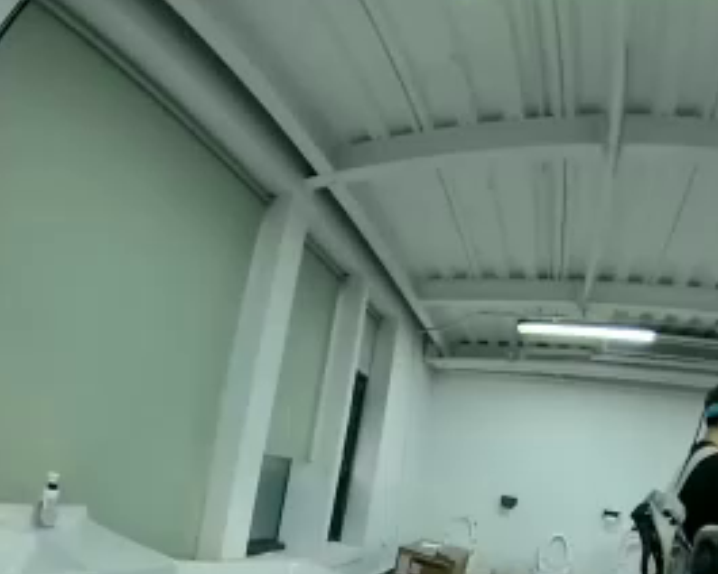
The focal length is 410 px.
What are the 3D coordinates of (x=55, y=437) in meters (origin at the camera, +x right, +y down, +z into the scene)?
(-0.984, 0.423, 1.051)

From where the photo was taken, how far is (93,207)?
52.23 inches

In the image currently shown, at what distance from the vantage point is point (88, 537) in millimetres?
794

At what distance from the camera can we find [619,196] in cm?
231.4

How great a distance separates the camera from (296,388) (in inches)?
96.21

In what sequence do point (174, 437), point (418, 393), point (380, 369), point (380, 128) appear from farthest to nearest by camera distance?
point (418, 393) → point (380, 369) → point (380, 128) → point (174, 437)

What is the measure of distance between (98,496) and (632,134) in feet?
8.457

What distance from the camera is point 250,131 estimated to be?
6.378ft

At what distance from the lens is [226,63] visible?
71.23 inches

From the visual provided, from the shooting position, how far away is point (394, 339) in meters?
3.598

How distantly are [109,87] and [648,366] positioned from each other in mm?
4524

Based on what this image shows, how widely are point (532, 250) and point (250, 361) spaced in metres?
2.162

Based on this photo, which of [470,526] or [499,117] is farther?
[470,526]

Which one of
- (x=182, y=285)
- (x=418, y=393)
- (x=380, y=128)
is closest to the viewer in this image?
(x=182, y=285)

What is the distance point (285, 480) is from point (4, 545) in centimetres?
206.2

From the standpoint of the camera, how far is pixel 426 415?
4.399 meters

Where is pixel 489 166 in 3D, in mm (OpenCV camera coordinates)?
(715, -688, 2371)

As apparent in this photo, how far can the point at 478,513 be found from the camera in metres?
3.758

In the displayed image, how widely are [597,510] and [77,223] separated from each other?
4716 millimetres

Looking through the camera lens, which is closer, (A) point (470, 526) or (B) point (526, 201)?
(B) point (526, 201)

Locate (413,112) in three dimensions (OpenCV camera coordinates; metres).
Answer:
(0.269, -0.865, 2.102)

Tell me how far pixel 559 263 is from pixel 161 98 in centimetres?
272.8

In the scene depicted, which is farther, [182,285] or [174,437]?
[182,285]
